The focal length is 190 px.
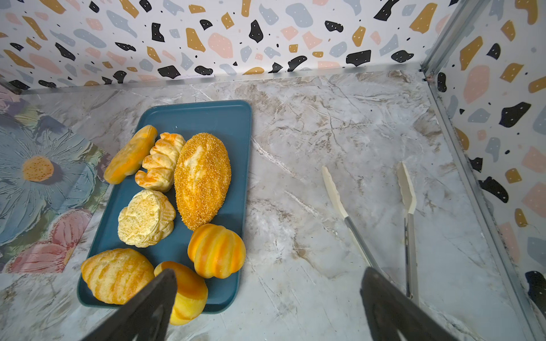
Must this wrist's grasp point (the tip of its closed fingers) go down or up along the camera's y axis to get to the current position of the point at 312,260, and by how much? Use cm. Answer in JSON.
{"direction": "down", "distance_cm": 8.3}

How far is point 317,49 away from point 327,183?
32.2cm

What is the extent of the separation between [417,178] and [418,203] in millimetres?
43

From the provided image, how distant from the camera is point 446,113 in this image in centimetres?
42.4

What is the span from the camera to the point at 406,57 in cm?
46.0

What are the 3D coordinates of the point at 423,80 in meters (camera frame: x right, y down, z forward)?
(0.340, -0.183, 0.421)

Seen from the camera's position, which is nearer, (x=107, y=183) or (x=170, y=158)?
(x=170, y=158)

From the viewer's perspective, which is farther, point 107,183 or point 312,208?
point 107,183

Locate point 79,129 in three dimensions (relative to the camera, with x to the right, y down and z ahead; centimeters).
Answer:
(-47.6, -9.3, 48.1)

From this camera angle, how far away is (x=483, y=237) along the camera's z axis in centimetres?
28.3

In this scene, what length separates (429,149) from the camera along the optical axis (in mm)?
350

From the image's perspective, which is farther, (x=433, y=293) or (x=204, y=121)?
(x=204, y=121)

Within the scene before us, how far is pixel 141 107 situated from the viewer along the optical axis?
48.8 centimetres

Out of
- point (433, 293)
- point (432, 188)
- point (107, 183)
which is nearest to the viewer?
point (433, 293)

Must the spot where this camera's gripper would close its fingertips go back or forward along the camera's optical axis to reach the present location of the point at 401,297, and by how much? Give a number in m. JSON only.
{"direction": "back", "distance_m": 0.023}

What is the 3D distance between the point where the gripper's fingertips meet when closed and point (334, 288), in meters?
0.24

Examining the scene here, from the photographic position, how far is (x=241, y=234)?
0.32 metres

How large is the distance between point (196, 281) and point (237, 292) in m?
0.06

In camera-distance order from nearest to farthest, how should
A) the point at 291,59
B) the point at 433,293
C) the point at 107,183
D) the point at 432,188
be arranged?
the point at 433,293 → the point at 432,188 → the point at 107,183 → the point at 291,59

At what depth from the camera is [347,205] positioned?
1.070ft

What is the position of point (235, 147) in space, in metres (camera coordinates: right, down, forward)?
(-0.070, -0.042, 0.397)

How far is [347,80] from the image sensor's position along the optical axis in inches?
17.53

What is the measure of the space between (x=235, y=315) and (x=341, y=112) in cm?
39.5

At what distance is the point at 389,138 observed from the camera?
0.37m

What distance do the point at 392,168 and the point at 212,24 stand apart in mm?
467

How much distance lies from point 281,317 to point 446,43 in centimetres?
59.2

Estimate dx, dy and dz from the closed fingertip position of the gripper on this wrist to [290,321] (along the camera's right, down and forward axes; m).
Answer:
(0.031, 0.150, 0.174)
